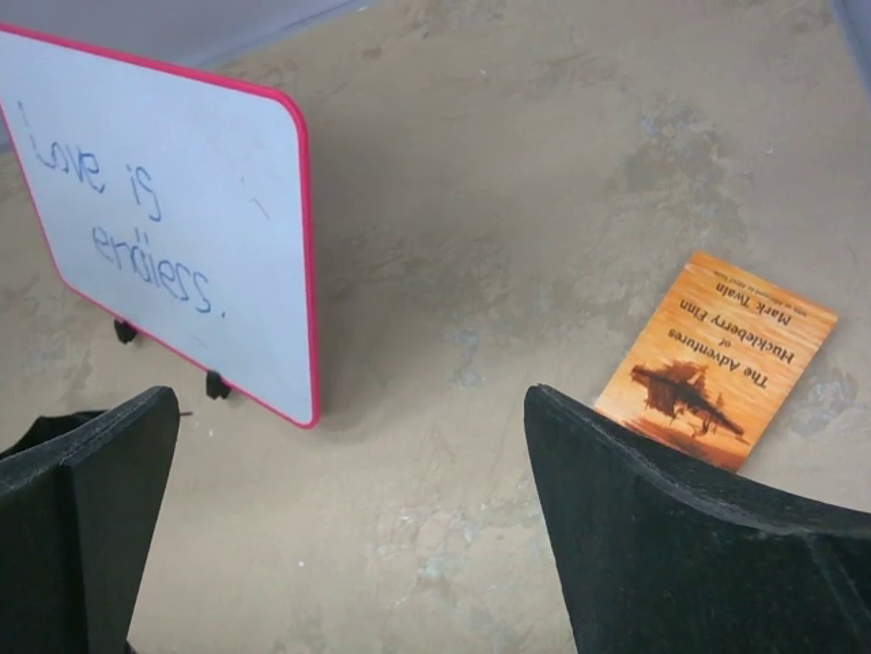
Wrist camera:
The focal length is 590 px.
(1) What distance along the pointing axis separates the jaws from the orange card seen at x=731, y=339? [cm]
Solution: The orange card seen at x=731, y=339: 19.1 cm.
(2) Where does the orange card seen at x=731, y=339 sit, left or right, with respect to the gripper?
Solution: Hmm, right.
